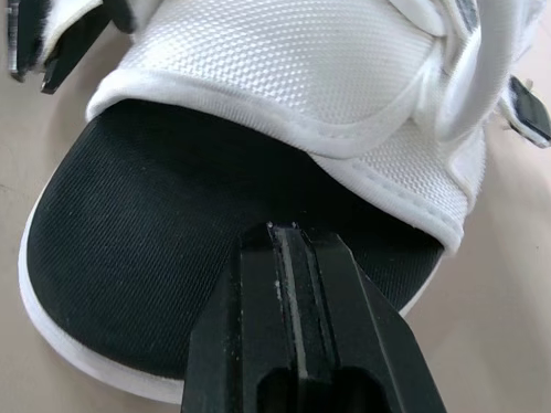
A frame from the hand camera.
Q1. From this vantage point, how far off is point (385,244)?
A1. It's 106mm away.

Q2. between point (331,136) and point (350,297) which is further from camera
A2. Point (331,136), by depth.

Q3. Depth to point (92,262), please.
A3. It's about 90mm away.

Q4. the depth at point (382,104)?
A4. That's 97mm.

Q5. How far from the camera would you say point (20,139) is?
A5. Somewhere near 140mm.

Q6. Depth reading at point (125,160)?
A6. I'd estimate 99mm.

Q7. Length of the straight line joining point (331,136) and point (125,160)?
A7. 48mm or so.

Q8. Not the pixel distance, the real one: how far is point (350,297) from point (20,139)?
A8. They're about 128mm apart.

